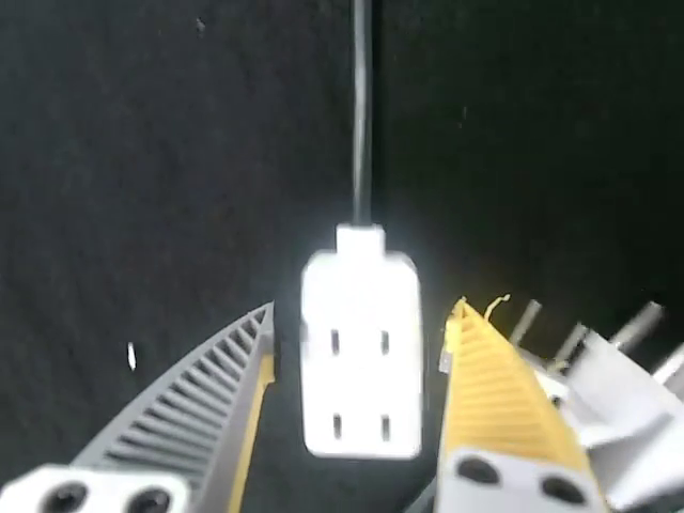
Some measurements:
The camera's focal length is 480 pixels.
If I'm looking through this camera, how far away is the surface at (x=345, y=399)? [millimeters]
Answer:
118
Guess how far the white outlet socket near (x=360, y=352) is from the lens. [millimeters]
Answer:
116
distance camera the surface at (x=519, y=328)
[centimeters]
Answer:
12.5
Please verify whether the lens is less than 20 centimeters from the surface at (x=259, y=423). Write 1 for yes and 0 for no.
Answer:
1
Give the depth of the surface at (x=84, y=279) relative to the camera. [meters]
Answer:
0.141
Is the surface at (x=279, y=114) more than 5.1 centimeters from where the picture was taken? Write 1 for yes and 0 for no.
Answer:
1
